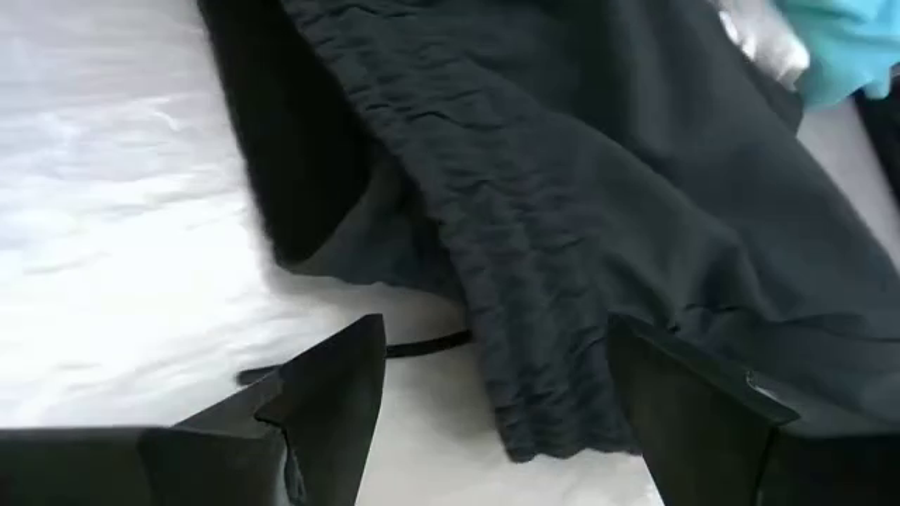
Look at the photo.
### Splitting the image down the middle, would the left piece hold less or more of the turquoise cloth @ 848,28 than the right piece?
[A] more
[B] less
[B]

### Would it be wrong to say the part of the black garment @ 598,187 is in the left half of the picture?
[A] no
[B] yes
[B]

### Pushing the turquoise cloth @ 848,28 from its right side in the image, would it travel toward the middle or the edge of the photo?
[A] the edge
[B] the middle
[B]

